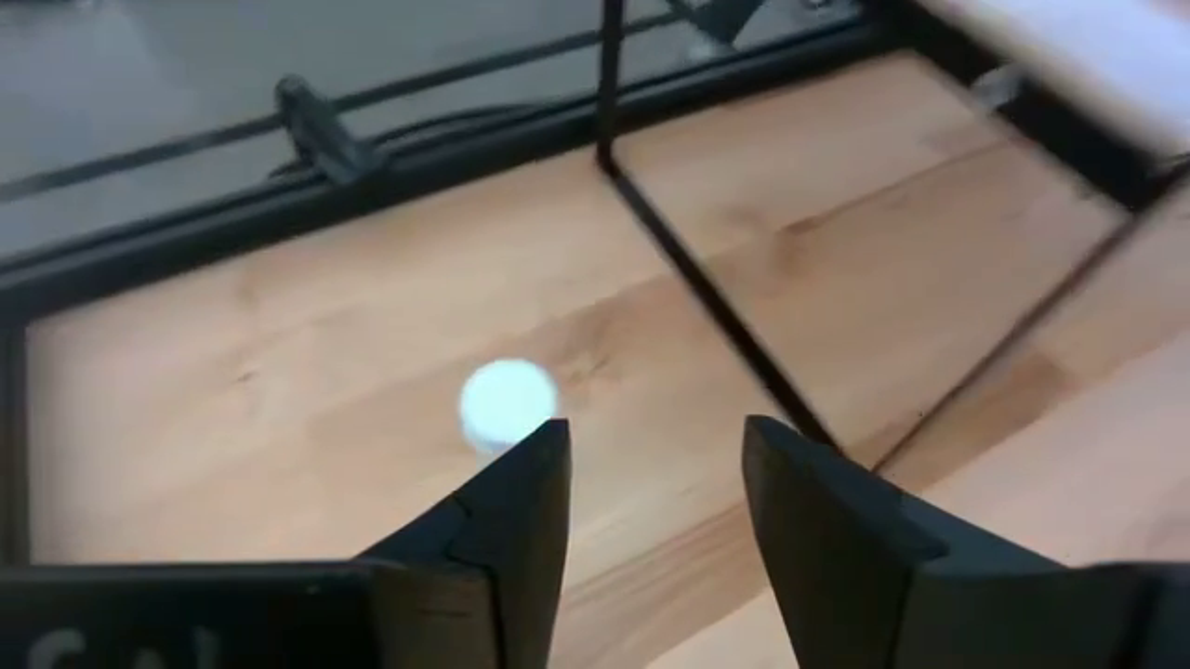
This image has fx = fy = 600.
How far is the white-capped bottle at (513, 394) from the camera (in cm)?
22.7
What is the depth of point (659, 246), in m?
0.283
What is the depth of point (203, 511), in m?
0.203
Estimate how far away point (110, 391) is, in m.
0.227
